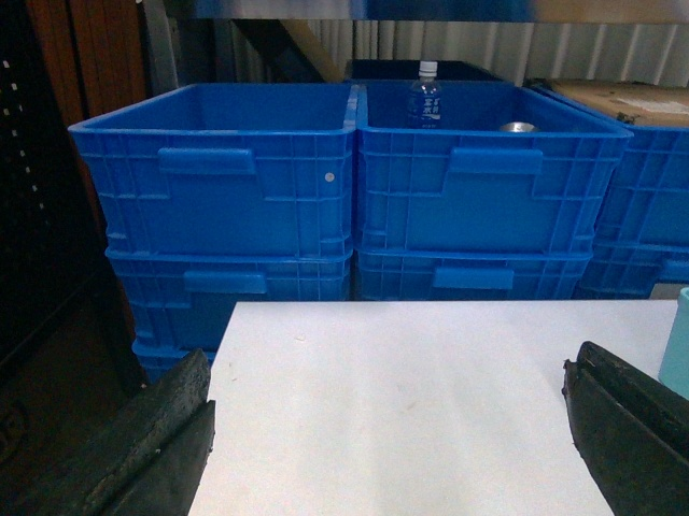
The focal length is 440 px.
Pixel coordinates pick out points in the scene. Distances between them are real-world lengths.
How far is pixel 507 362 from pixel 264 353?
0.258 meters

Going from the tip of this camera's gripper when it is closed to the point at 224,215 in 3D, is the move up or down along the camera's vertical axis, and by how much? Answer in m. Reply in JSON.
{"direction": "up", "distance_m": 0.086}

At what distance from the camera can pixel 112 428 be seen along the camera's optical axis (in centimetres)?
7.6

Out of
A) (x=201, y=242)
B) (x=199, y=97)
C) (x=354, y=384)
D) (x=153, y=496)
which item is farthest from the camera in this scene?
(x=199, y=97)

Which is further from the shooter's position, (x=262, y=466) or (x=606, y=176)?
(x=606, y=176)

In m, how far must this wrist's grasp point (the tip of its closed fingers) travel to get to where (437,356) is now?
0.383

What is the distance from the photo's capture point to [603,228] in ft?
1.920

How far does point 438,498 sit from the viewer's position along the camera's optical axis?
325 mm

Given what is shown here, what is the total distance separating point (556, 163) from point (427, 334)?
0.809 feet

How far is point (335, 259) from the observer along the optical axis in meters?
0.531

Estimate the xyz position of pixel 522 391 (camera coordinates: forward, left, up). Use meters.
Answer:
(0.422, -0.165, -0.119)

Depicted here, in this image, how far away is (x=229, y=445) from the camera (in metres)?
0.365

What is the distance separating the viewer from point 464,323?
0.516 meters

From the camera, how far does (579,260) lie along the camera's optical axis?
1.829 ft

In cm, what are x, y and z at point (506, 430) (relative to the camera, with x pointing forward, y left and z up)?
(38.0, -13.5, -14.1)

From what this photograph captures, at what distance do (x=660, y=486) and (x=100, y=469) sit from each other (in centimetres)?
9.3

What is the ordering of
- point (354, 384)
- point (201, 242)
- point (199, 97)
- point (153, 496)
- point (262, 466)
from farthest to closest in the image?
point (199, 97), point (201, 242), point (354, 384), point (262, 466), point (153, 496)

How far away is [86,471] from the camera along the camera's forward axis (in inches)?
2.60

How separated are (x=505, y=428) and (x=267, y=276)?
1.046 ft

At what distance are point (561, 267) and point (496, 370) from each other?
20.0 centimetres

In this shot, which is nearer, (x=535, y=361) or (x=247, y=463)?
(x=247, y=463)

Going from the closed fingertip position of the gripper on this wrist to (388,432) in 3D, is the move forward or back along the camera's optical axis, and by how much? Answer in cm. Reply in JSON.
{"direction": "forward", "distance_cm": 27.8}

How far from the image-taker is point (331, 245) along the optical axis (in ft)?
1.735

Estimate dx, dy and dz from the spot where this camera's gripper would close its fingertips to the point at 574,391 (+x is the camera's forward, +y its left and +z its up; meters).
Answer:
(0.001, -0.043, -0.006)

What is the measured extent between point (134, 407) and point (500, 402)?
389mm

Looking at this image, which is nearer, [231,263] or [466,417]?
[466,417]

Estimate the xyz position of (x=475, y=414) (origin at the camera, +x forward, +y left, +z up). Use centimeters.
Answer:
(39.7, -11.2, -13.2)
